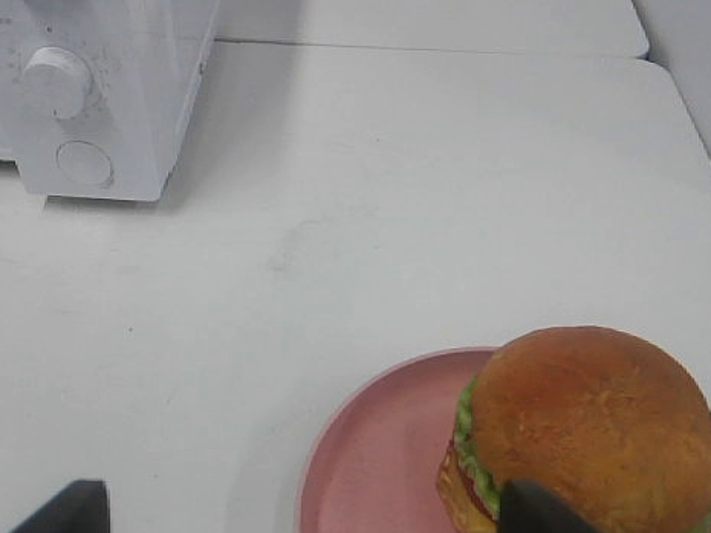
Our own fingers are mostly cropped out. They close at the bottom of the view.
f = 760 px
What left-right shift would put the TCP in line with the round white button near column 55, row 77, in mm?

About 133 millimeters to the left, I think.

